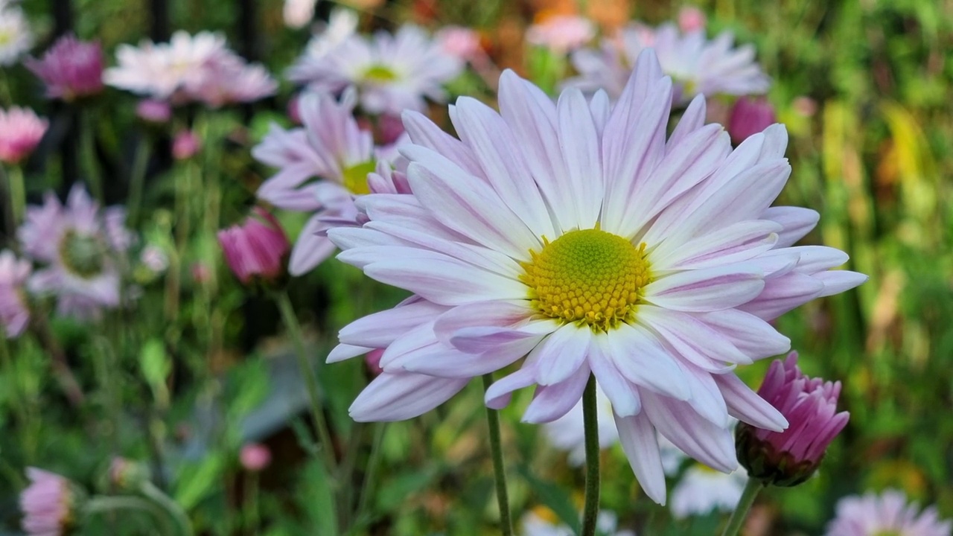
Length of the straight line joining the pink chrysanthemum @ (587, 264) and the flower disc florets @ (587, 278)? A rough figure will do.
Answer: Around 3 mm.
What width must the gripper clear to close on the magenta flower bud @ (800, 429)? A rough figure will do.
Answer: About 15 mm across.
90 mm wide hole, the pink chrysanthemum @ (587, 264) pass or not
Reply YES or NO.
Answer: YES
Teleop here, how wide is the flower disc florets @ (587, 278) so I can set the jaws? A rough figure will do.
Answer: Somewhere near 16 mm.
